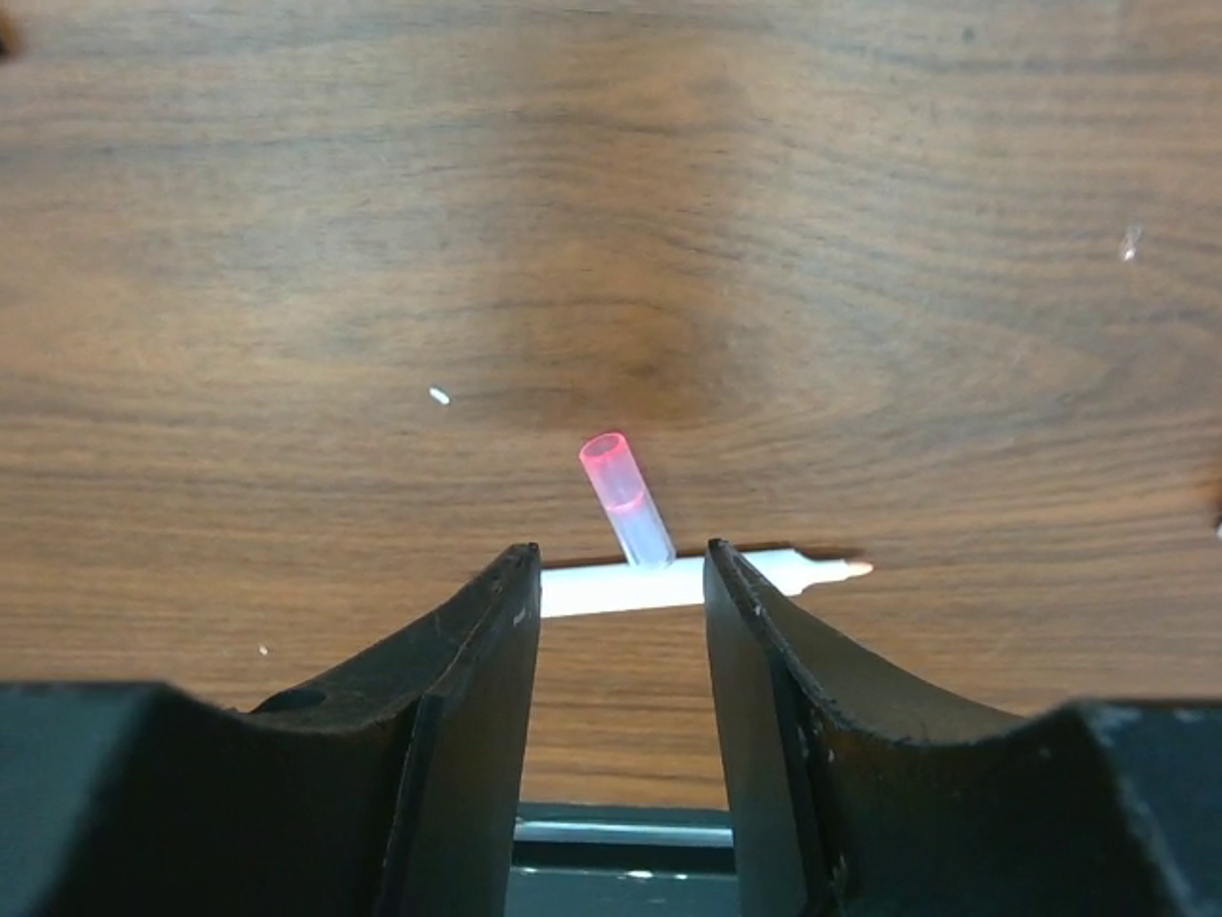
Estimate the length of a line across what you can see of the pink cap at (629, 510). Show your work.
Physical size ≈ 4.0 cm
Opposite edges: (597, 436), (655, 567)
Size in the image = √((655 − 597)² + (567 − 436)²) = 143 px
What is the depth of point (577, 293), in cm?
17.5
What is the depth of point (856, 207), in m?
0.16
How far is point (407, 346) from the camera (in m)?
0.18
